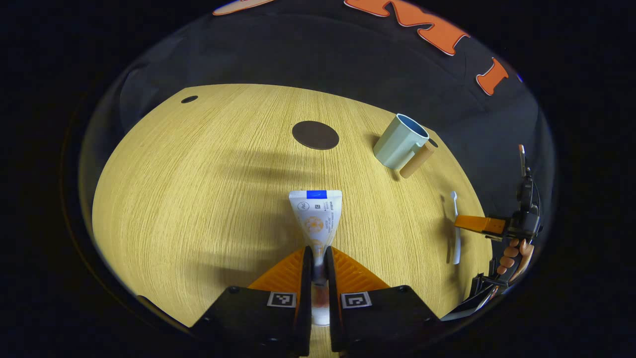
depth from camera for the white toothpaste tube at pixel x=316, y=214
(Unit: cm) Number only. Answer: 13.3
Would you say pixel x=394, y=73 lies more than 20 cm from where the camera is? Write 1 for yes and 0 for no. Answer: 1
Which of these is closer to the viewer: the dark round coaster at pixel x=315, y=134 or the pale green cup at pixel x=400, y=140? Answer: pale green cup
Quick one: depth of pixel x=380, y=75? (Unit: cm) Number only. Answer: 40.1
